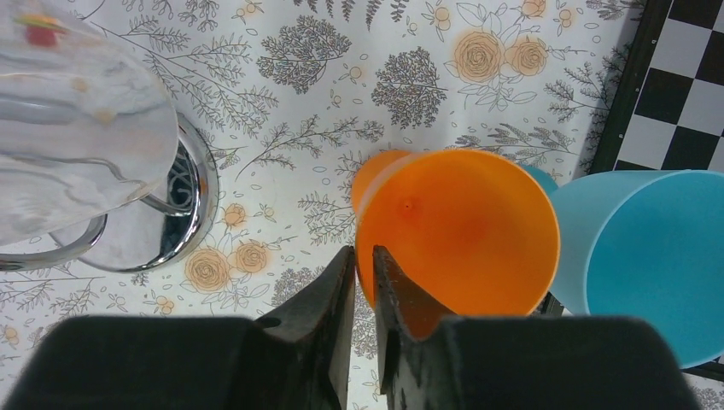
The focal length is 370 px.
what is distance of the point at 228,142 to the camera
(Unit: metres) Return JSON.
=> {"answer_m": 0.304}
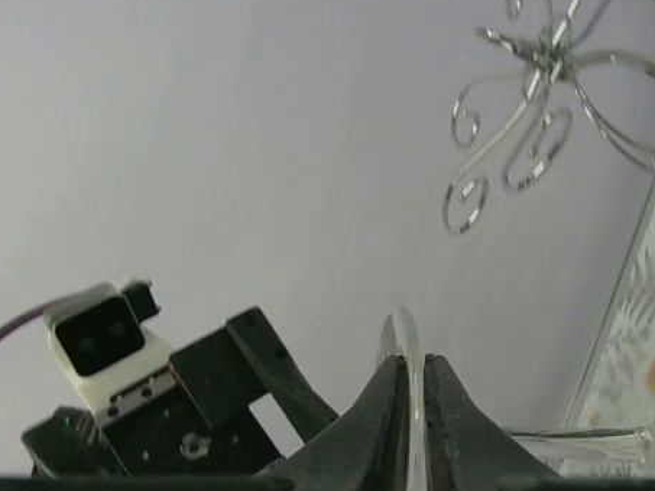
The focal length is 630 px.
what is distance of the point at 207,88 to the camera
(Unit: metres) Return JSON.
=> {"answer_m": 0.781}
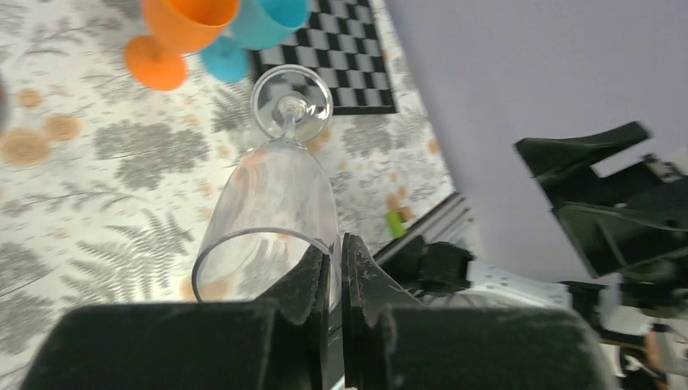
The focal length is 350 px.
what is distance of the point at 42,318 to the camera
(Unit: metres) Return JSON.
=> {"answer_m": 0.348}
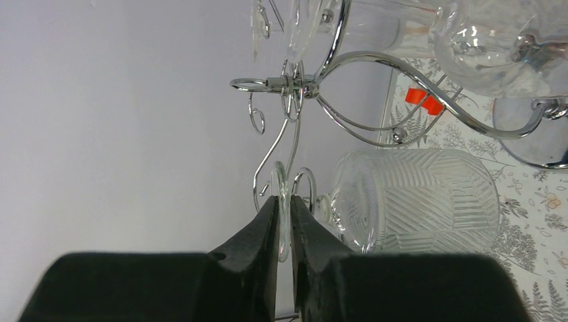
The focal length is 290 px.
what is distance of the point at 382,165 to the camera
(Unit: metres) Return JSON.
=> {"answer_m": 0.151}
